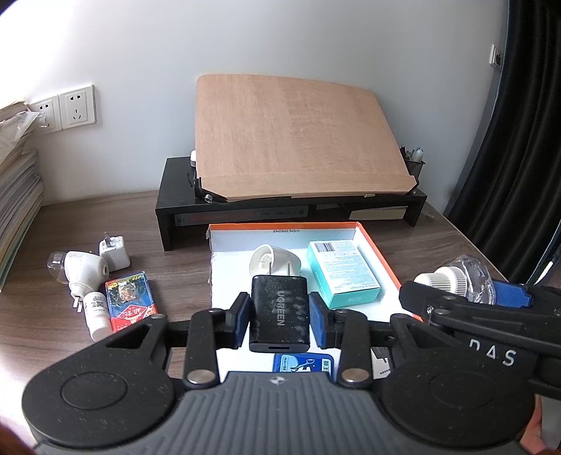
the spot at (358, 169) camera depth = 17 in
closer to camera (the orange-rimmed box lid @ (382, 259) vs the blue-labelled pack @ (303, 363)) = the blue-labelled pack
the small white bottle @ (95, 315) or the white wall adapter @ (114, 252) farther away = the white wall adapter
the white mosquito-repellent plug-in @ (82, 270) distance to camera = 10 in
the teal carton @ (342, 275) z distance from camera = 13 in
